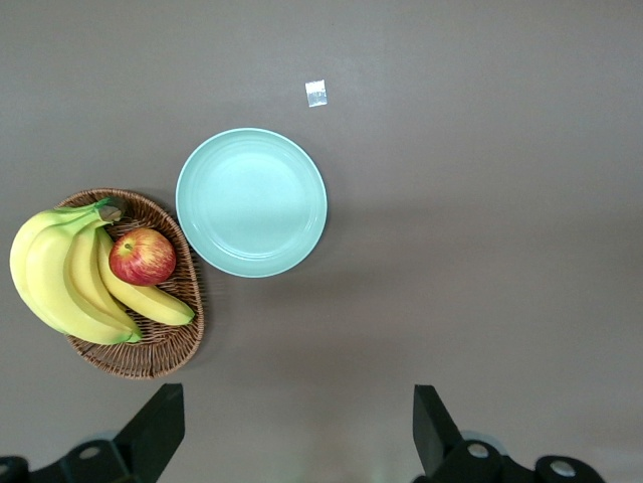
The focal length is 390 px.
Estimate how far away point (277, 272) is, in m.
0.536
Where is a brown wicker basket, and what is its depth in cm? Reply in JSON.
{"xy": [164, 349], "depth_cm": 57.9}
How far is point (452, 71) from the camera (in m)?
0.490
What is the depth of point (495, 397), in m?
0.619
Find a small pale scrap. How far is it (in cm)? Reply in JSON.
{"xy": [315, 90], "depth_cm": 49.6}
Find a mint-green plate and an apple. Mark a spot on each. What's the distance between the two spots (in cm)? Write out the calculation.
Mint-green plate: at (251, 193), depth ~ 52.6 cm
Apple: at (142, 256), depth ~ 48.5 cm
Offset across the image ~ 15.4 cm
Depth offset = 52.6 - 48.5 = 4.1 cm
Total distance = sqrt(offset across the image**2 + depth offset**2) = sqrt(15.4**2 + 4.1**2) = 15.9 cm
